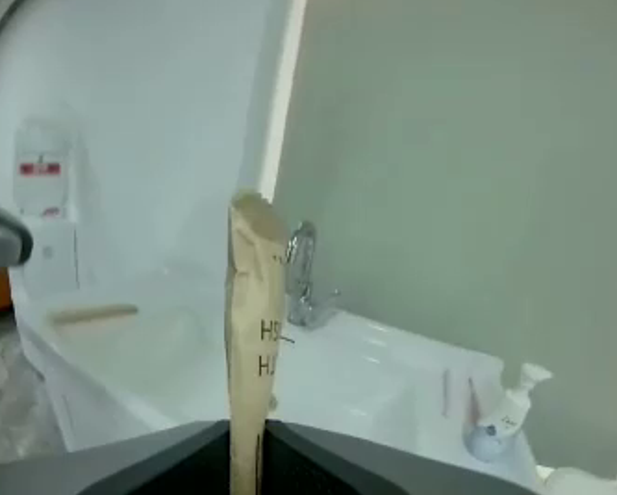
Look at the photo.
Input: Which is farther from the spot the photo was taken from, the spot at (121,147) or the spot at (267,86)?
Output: The spot at (121,147) is deeper.
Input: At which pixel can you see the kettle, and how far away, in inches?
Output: No kettle in view, so I can't say.
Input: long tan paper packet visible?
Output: yes
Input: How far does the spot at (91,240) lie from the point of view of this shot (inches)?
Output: It's roughly 41.5 inches from the lens.
